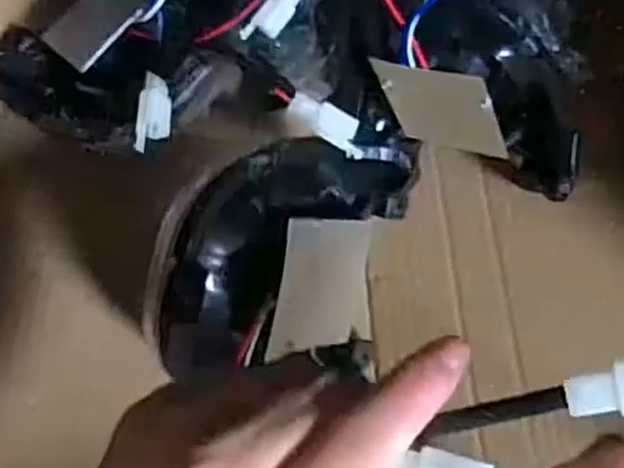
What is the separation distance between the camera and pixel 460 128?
0.484 m

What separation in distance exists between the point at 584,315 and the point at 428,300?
0.271 feet

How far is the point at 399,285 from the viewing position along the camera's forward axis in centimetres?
45.0

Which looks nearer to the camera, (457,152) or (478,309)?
(478,309)

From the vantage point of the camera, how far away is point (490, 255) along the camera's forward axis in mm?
439

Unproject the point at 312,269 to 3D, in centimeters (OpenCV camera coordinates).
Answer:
(0.1, 1.5, 36.5)

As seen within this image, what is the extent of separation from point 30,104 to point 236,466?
300mm

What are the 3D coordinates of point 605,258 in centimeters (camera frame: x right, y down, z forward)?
(15.1, 1.2, 41.1)

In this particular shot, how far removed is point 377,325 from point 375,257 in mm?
40

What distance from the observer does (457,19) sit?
36.6 cm

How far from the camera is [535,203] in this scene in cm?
44.1

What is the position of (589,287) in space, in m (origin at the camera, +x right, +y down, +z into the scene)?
(0.141, 0.027, 0.409)

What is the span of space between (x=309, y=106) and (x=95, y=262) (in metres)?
0.148

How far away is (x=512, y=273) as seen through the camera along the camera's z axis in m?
0.430

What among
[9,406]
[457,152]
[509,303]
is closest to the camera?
[9,406]

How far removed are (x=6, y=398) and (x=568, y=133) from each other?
0.287 metres

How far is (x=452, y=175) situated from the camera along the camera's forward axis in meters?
0.472

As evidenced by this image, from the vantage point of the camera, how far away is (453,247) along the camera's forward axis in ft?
1.474

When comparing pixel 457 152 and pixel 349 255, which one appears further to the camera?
pixel 457 152

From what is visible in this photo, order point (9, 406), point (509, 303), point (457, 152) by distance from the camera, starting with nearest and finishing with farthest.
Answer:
point (9, 406), point (509, 303), point (457, 152)

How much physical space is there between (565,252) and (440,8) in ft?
0.478

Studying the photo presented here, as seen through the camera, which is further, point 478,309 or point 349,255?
point 478,309

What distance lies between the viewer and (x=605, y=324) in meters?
0.398
